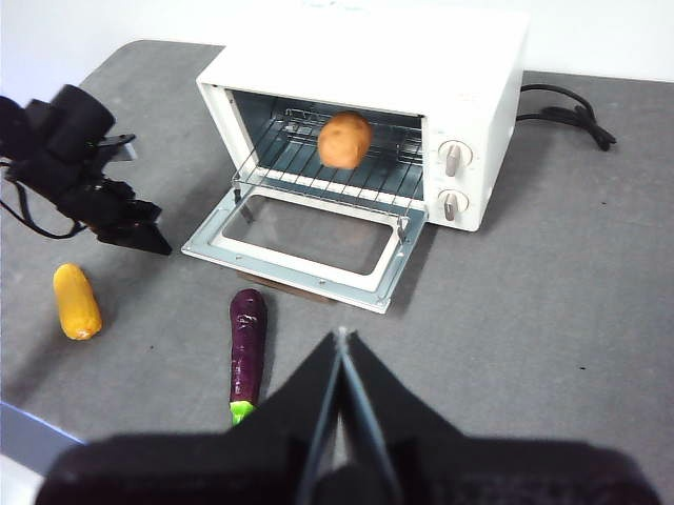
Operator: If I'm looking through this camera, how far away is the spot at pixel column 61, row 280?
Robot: 64.3 cm
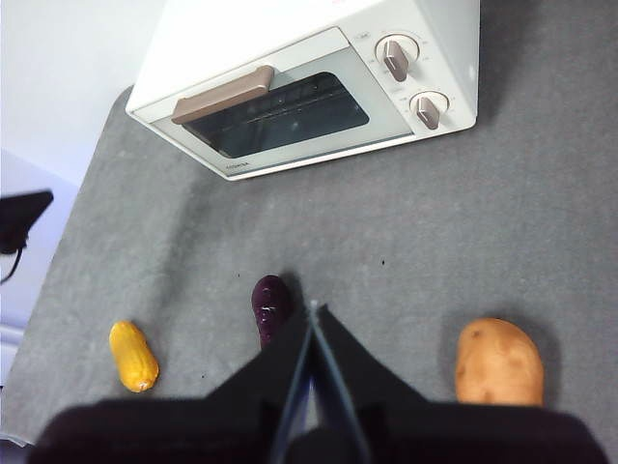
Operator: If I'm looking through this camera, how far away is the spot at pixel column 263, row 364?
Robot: 9.2 cm
